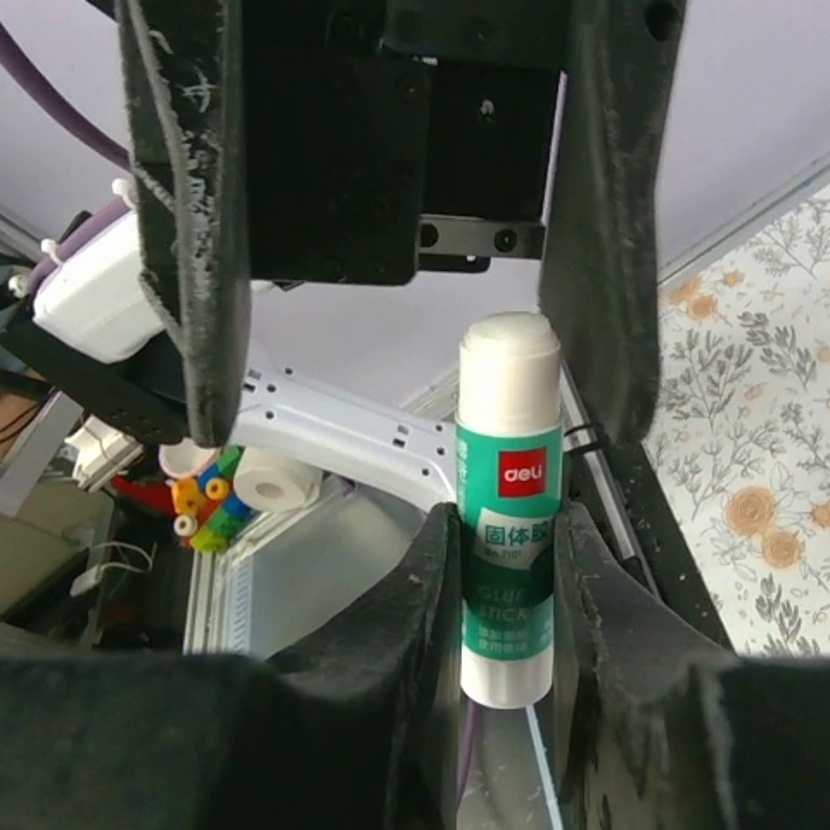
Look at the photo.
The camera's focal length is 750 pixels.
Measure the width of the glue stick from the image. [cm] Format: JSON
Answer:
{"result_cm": 1.7}
